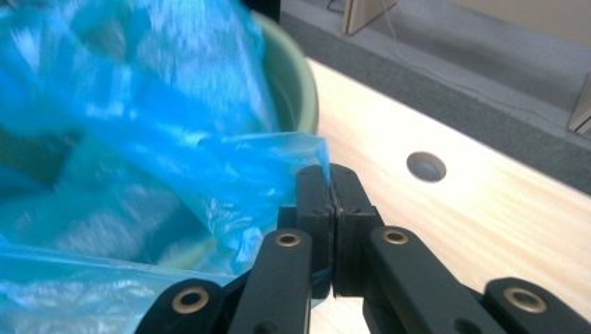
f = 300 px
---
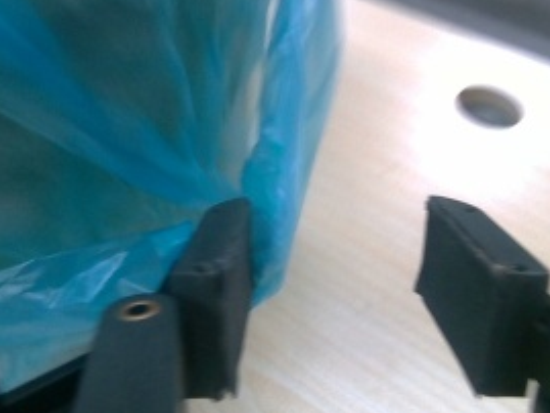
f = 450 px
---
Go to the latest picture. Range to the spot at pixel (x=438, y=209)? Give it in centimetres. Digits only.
9.2
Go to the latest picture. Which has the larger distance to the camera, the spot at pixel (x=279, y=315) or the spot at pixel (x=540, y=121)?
spot at pixel (x=540, y=121)
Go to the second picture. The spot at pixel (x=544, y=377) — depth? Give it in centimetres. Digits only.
6.9
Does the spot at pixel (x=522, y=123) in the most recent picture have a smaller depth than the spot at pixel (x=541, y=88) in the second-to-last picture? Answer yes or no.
Yes
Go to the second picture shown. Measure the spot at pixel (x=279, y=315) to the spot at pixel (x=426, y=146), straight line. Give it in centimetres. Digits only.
16.2
